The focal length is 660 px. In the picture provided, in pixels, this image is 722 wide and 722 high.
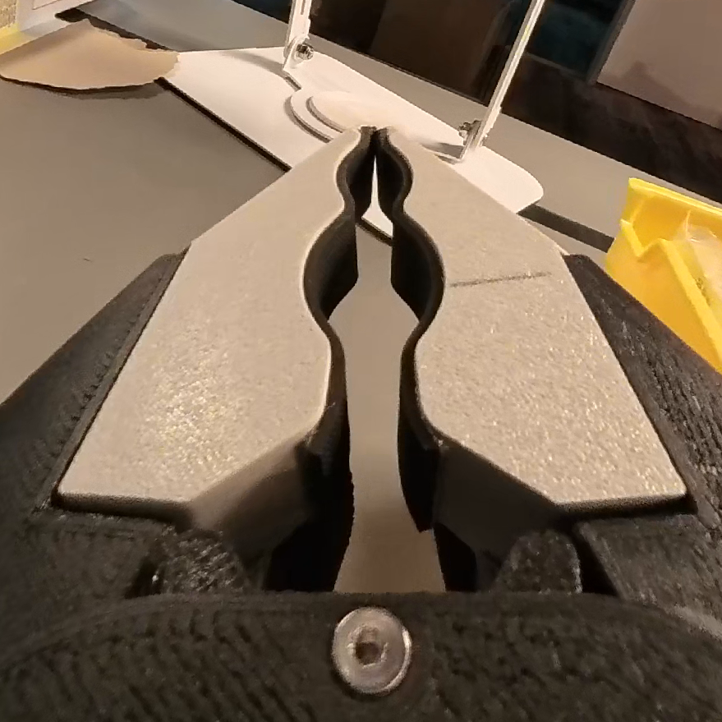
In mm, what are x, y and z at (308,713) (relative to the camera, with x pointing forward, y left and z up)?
(55, 3, -23)

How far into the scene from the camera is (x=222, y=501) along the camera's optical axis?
0.233 feet

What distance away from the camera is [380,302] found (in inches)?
11.02

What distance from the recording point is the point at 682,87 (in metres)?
3.500

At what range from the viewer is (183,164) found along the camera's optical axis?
1.011 feet

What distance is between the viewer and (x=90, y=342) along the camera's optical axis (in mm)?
85

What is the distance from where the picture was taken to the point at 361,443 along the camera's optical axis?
0.225 metres

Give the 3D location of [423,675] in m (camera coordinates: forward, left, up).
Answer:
(0.056, -0.005, -0.022)

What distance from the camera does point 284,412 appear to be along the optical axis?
7.7 cm

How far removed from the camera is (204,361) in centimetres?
8.3

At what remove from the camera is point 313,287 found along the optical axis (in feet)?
0.314

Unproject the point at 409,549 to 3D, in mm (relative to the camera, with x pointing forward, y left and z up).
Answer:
(204, -14, -48)
